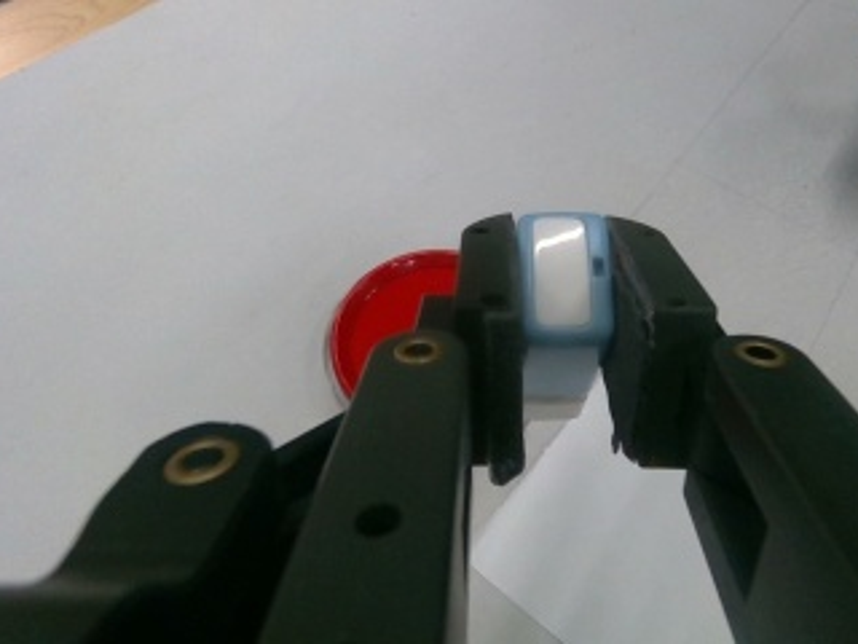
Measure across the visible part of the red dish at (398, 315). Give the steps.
True span ≈ 6.1 cm
Opposite edges: (329, 365), (442, 250)
Span in the image = √((442 − 329)² + (365 − 250)²) = 161 px
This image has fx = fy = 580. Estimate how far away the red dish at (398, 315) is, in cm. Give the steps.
Depth = focal length × true span / span in the image = 580 × 6.1 / 161 = 22.0 cm
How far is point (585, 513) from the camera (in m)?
0.19
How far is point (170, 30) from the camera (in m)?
0.31
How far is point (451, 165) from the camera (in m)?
0.27
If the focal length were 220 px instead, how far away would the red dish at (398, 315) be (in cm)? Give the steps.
Depth = focal length × true span / span in the image = 220 × 6.1 / 161 = 8.3 cm
